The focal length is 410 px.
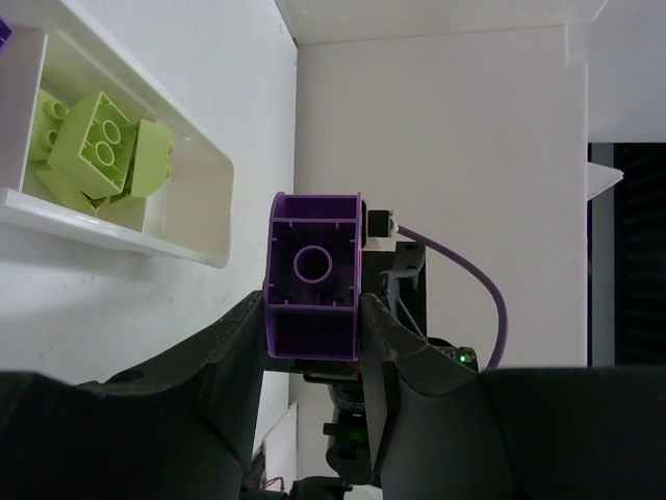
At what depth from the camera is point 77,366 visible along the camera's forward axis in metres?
0.26

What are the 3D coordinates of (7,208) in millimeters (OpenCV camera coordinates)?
(-126, -18, 155)

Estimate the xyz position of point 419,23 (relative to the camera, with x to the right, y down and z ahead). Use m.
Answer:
(0.154, -0.423, 0.735)

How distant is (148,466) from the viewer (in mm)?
56

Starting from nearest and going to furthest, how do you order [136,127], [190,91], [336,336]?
[336,336], [136,127], [190,91]

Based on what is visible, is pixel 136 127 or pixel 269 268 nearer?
pixel 269 268

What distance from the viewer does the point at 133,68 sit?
0.22 metres

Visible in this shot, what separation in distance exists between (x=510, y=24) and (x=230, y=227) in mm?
688

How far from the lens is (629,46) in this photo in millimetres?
823

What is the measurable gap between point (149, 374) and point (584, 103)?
34.23 inches

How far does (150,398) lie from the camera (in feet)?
0.16

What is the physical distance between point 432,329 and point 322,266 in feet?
2.15

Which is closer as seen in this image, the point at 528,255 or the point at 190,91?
the point at 190,91

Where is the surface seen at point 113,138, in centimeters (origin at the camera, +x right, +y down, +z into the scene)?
(-12.6, -6.7, 23.0)

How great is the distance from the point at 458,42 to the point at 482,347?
574 millimetres

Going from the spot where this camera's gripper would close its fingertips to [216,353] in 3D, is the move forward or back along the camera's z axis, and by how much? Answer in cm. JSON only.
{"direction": "back", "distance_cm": 6.1}

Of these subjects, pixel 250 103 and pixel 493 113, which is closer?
pixel 250 103

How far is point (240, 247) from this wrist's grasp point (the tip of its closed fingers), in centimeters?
39.5

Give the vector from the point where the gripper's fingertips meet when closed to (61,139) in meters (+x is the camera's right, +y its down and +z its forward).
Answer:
(-0.134, -0.076, 0.056)

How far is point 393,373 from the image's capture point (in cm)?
7.6

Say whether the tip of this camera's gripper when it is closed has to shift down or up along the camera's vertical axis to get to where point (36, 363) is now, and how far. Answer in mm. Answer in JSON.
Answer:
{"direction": "down", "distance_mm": 45}

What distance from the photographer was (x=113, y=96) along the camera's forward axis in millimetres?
242

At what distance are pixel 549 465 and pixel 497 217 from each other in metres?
0.78

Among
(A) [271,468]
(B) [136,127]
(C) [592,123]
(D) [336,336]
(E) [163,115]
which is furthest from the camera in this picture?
(C) [592,123]

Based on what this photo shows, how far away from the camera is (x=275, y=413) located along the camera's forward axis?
682mm

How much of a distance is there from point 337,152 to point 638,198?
143.73 inches

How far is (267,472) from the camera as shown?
62.9cm
